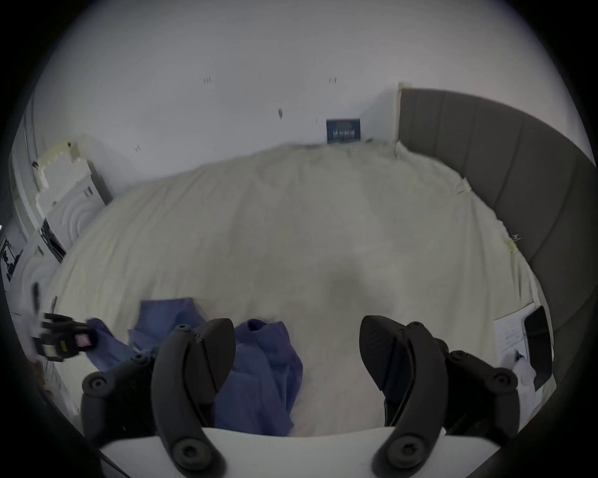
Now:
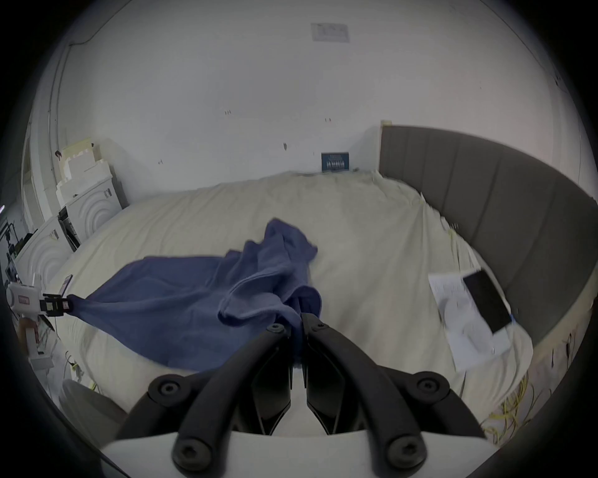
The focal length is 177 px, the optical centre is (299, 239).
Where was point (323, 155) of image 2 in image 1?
[329, 123]
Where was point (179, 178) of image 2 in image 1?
[159, 164]
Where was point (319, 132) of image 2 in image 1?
[323, 94]
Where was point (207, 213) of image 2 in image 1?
[180, 210]
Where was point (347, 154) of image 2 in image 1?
[357, 121]
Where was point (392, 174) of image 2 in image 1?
[419, 147]
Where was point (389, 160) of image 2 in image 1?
[414, 130]
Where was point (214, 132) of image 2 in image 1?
[192, 105]
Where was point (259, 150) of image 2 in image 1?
[248, 120]
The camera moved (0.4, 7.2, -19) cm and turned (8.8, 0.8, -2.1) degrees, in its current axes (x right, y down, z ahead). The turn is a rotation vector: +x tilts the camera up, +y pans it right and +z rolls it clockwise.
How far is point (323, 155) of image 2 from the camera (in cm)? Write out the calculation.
Same point in image 1: (329, 123)
Lens distortion: too large to triangulate
Depth ≈ 103.8 cm
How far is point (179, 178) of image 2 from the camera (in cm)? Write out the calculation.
Same point in image 1: (159, 164)
Lens distortion: too large to triangulate
Depth ≈ 109.6 cm
